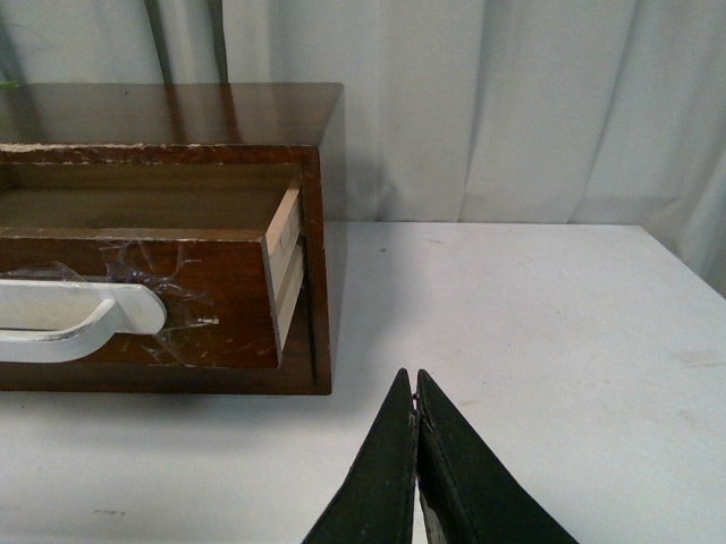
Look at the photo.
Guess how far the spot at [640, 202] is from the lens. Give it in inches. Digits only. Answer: 25.3
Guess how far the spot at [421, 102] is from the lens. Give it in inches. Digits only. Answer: 22.5
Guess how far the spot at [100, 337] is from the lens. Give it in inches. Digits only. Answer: 8.0
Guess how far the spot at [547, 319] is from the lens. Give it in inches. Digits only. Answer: 18.9
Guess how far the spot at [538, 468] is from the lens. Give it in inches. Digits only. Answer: 12.8
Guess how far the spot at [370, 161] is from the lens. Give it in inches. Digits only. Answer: 24.5
